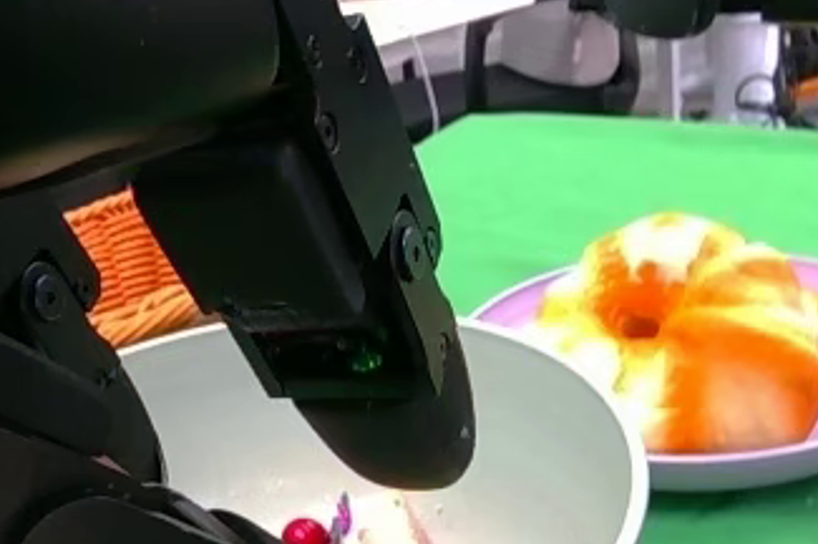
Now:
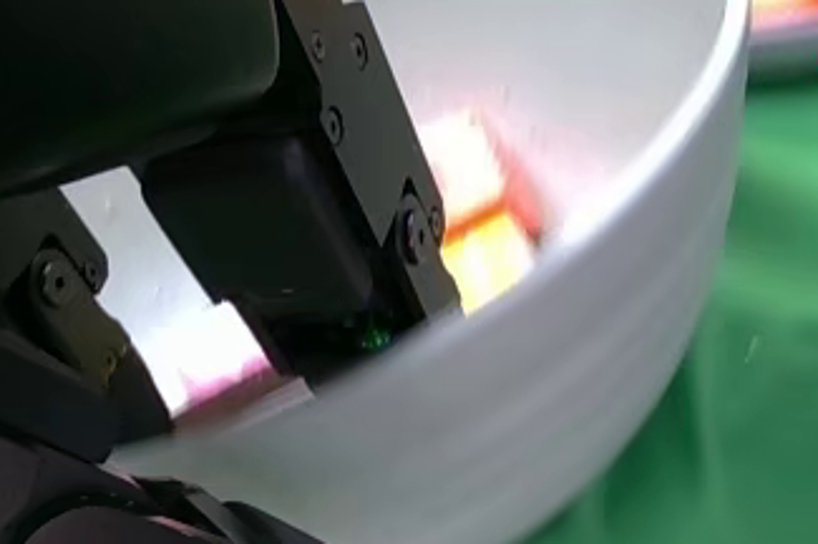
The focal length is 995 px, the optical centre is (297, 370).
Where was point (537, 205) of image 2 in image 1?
out of view
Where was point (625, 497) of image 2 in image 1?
out of view
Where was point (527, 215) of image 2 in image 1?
out of view
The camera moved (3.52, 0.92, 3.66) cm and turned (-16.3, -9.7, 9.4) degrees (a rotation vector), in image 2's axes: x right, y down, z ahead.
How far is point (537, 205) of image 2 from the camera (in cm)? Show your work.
Same point in image 1: out of view, so can't triangulate
Depth ≈ 25.0 cm
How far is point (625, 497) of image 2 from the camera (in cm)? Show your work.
Same point in image 1: out of view, so can't triangulate
Depth ≈ 21.7 cm
